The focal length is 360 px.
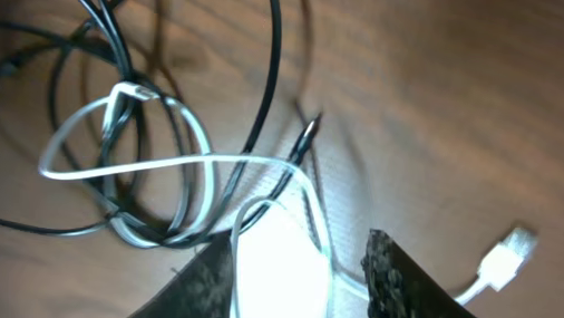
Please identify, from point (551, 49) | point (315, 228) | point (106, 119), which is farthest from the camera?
point (106, 119)

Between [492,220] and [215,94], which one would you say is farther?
[215,94]

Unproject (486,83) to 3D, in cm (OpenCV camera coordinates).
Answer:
(9.8, -3.6, 16.8)

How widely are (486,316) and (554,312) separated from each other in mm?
32

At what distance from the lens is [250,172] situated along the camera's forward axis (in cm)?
21.5

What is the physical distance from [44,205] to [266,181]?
6.91 inches

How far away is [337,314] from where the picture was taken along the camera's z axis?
8.57 inches

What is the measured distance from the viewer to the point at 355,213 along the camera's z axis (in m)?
0.201

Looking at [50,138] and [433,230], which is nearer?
[433,230]

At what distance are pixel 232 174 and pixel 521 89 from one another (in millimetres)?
158

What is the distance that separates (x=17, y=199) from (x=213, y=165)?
168mm

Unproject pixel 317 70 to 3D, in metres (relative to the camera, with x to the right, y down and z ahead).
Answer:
(0.019, -0.047, 0.190)

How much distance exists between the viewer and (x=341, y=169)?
0.198m

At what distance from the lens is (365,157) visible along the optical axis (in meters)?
0.193

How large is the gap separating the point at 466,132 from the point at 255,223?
12.7cm

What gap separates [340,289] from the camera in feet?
0.701

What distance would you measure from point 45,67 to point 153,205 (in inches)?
4.66

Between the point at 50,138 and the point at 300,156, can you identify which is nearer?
the point at 300,156

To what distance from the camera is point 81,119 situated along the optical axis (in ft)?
0.795

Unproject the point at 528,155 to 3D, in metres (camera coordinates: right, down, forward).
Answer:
(0.119, -0.002, 0.169)

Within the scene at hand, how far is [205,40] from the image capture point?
20.5cm

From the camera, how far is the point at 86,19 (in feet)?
0.738

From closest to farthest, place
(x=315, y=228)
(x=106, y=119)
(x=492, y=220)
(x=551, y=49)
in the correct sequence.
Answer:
(x=551, y=49), (x=492, y=220), (x=315, y=228), (x=106, y=119)
